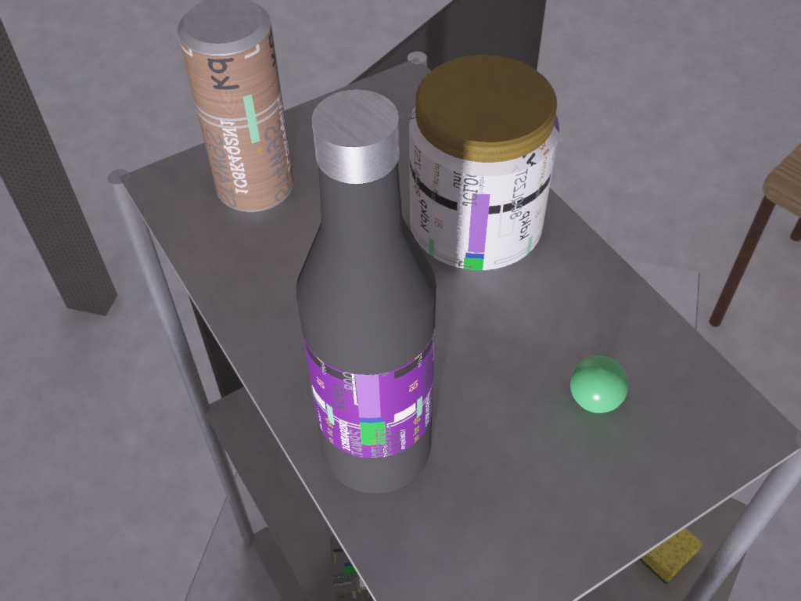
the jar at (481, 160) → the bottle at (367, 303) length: 17 cm.
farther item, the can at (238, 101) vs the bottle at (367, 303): The can.
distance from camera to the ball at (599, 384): 48 cm.
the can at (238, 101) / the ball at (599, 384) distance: 26 cm.
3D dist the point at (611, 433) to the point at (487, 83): 21 cm.
